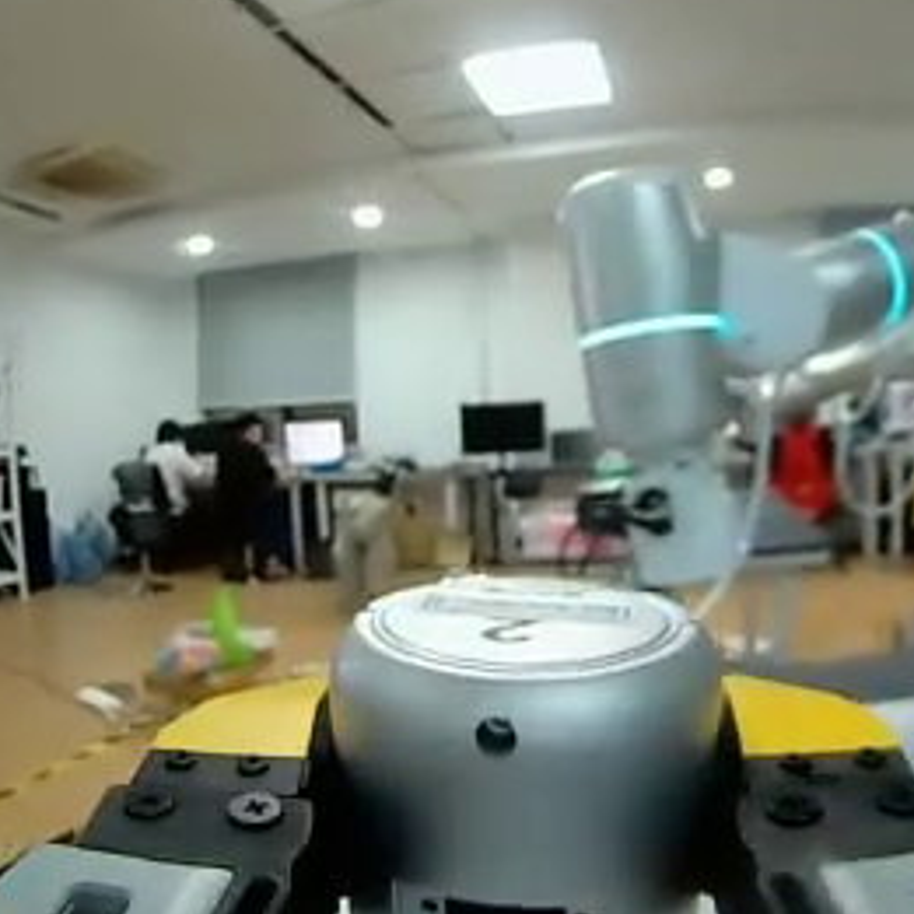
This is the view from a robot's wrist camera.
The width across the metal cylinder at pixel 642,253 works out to 9.4 cm.
